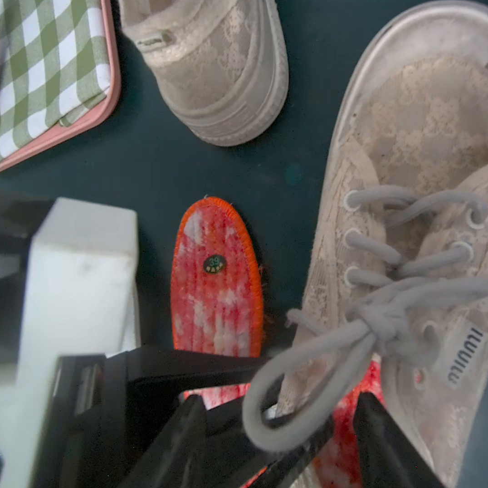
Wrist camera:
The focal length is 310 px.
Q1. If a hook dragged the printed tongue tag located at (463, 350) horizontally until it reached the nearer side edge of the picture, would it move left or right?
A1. Right.

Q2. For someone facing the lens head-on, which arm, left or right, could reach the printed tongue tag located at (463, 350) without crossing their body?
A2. Left.

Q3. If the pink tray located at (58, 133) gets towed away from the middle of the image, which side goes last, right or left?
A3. Right.

